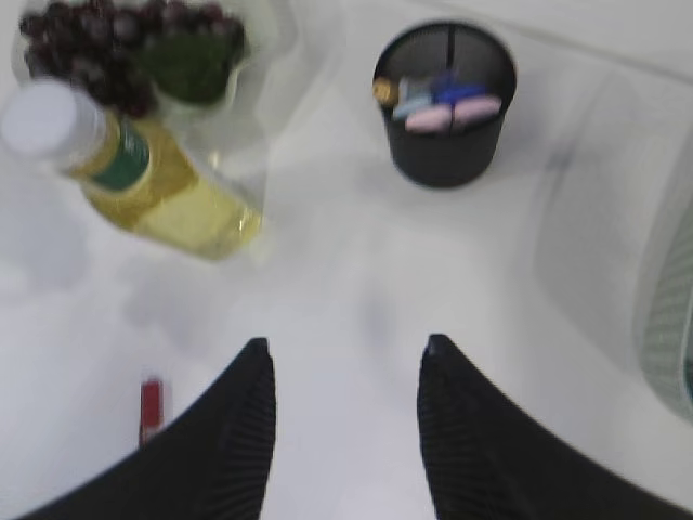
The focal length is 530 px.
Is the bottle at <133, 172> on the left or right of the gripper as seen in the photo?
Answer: left
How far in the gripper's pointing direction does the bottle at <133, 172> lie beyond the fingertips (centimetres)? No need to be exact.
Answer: 17 cm
